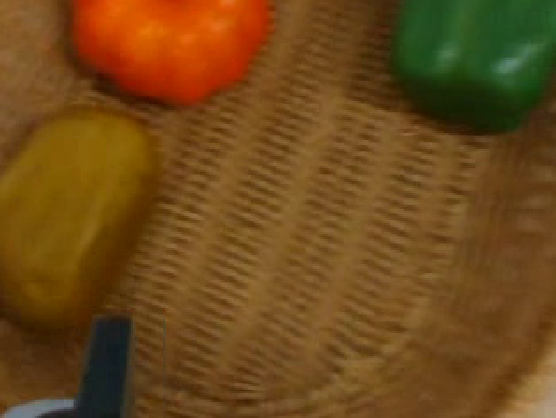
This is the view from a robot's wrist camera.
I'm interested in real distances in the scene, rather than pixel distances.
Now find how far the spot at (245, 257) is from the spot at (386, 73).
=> 100 mm.
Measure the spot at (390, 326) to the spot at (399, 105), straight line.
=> 95 mm.
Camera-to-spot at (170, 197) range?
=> 450 mm.
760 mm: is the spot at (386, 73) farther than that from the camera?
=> Nope.
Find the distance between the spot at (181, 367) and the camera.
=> 428 mm.
